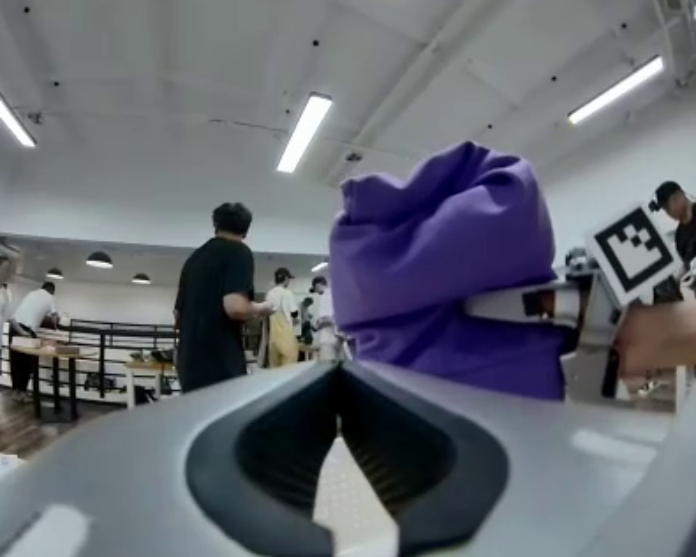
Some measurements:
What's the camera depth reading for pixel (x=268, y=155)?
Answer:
12 feet
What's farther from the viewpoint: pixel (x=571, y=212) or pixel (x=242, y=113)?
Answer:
Pixel (x=571, y=212)
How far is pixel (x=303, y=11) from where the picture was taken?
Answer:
5 feet
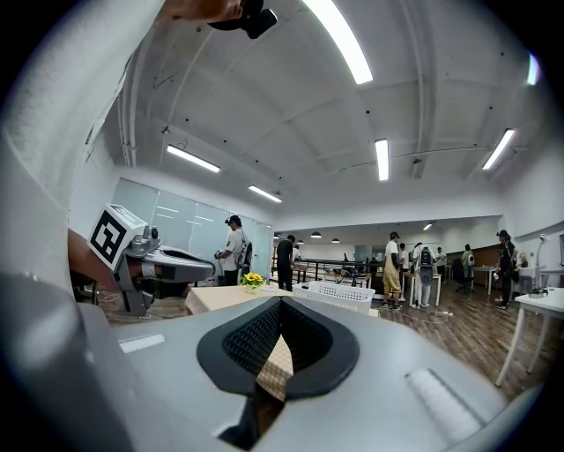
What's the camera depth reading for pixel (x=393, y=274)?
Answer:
8 feet
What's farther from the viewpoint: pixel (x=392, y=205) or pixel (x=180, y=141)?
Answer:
Pixel (x=392, y=205)
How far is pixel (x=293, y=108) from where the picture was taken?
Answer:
7 feet
